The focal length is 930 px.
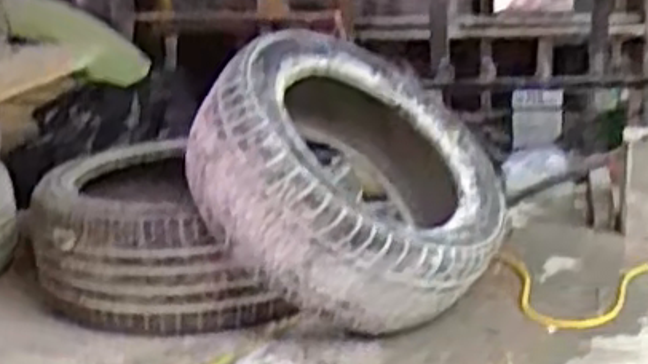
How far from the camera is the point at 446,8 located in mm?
2675

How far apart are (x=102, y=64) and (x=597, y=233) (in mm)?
1464

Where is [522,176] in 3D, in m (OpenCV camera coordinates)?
(0.529, -0.014, 2.455)

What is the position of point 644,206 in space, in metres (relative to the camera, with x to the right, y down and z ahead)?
(0.734, 0.057, 2.110)

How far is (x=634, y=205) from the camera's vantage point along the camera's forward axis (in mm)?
2138

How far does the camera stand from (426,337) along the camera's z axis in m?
1.714

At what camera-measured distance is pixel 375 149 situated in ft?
6.303

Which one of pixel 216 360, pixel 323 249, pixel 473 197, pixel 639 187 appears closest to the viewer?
pixel 323 249

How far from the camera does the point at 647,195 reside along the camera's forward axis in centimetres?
209.9

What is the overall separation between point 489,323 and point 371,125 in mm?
466

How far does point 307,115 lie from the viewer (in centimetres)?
192.5

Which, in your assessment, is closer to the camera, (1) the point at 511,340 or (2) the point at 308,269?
(2) the point at 308,269

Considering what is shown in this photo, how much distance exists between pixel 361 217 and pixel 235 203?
0.741 feet

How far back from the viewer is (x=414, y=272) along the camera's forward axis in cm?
152.1

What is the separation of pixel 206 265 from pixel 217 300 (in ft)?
0.231

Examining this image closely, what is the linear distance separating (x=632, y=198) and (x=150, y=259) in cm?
113.7

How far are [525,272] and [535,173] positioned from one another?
62.6 cm

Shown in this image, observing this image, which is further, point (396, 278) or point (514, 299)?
point (514, 299)

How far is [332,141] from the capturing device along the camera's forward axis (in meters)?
1.966

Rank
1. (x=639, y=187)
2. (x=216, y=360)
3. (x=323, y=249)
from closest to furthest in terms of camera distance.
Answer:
1. (x=323, y=249)
2. (x=216, y=360)
3. (x=639, y=187)

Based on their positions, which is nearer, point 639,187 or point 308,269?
point 308,269

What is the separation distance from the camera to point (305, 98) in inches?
74.37

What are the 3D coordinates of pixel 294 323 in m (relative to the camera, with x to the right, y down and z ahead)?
(-0.054, 0.264, 1.733)
